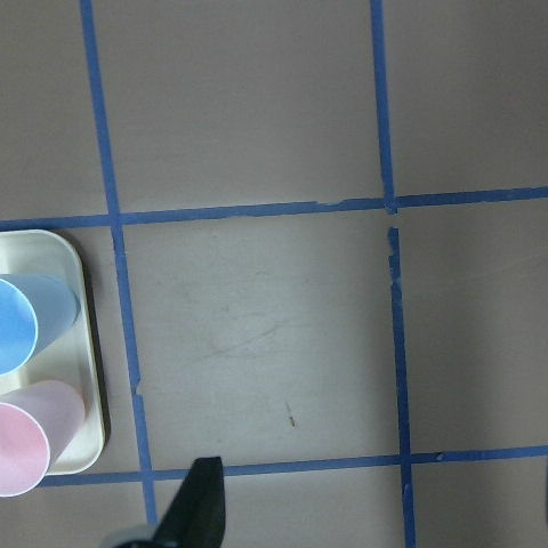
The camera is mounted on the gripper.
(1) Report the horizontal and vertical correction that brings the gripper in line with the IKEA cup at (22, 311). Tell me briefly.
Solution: Translate 0.267 m to the left and 0.002 m up.
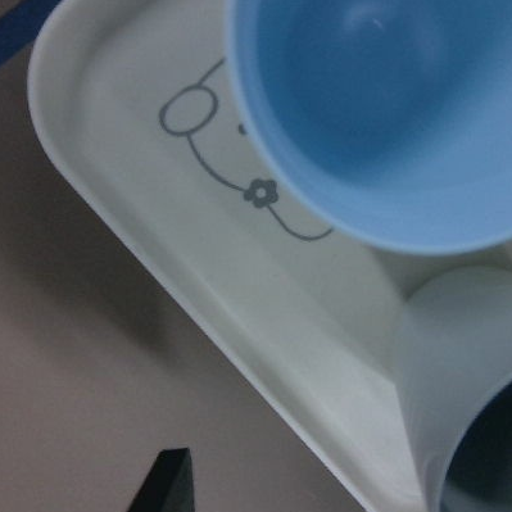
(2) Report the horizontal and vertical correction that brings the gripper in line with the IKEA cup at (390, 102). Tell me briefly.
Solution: Translate 0.007 m to the right and 0.098 m up.
